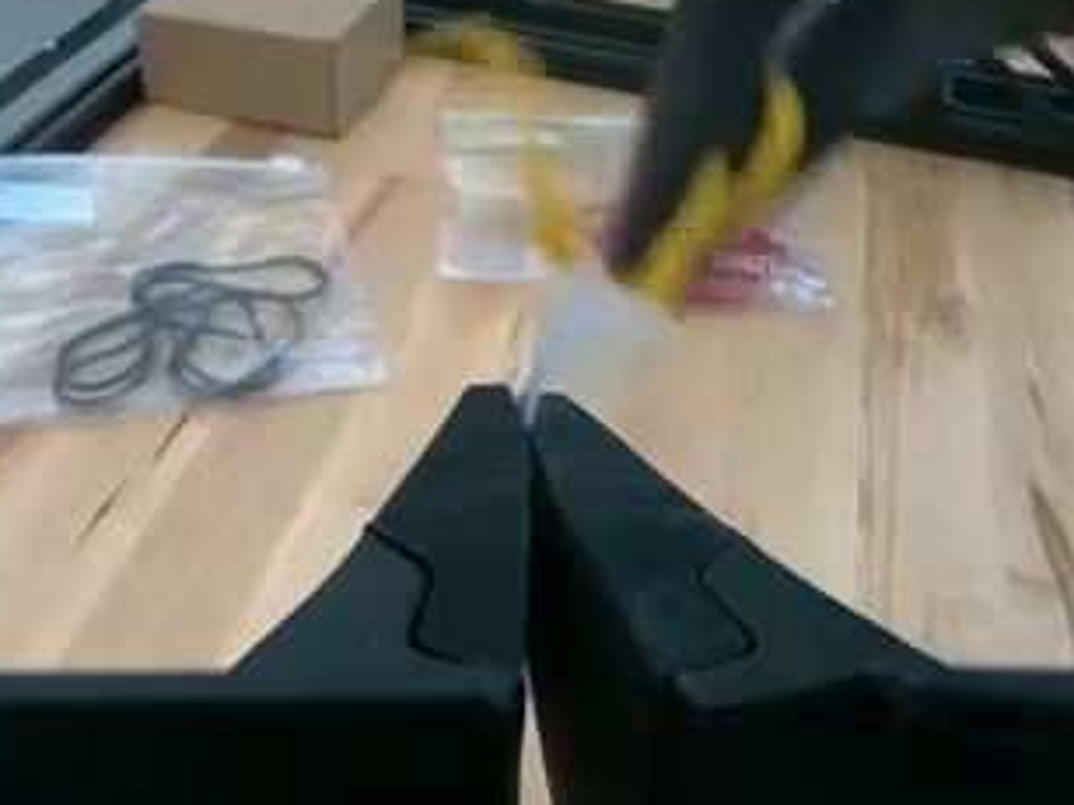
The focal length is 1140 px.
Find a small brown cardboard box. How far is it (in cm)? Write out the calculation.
Position in the image: (278, 26)
Opposite edges: (145, 14), (396, 58)
Size in the image = √((396 − 145)² + (58 − 14)²) = 255 px
True size ≈ 13.1 cm
Depth = focal length × true size / size in the image = 1140 × 13.1 / 255 = 58.6 cm
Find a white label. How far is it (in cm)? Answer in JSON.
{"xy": [12, 204], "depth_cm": 47.3}
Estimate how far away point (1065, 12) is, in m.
0.153
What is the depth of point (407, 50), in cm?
64.0
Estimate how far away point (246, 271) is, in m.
0.469
